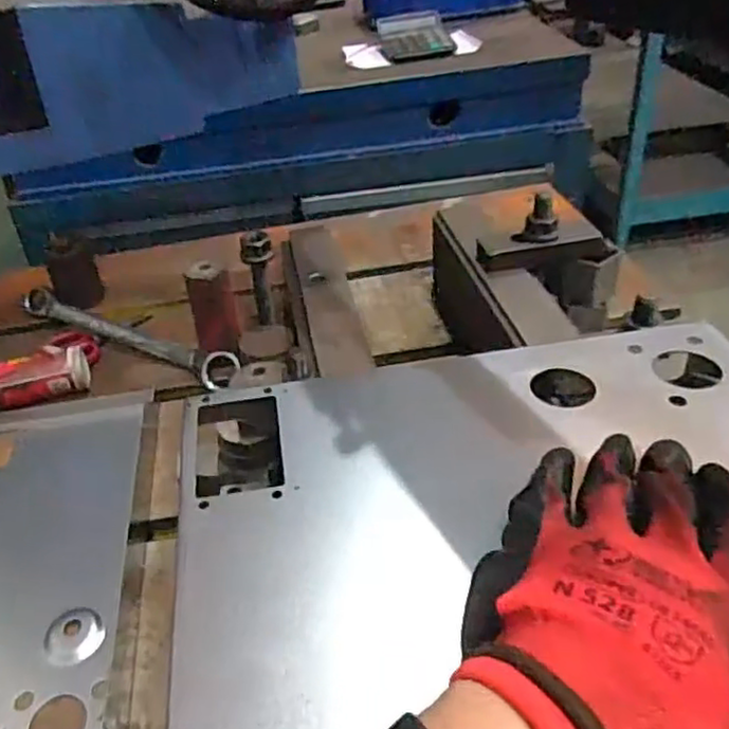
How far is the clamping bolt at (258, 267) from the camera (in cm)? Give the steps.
Endpoints: (261, 228), (260, 326)
True span ≈ 7.8 cm
Span in the image = √((261 − 260)² + (326 − 228)²) = 98 px
Focal length ≈ 710 px
Distance from the camera = focal length × true span / span in the image = 710 × 7.8 / 98 = 56.5 cm
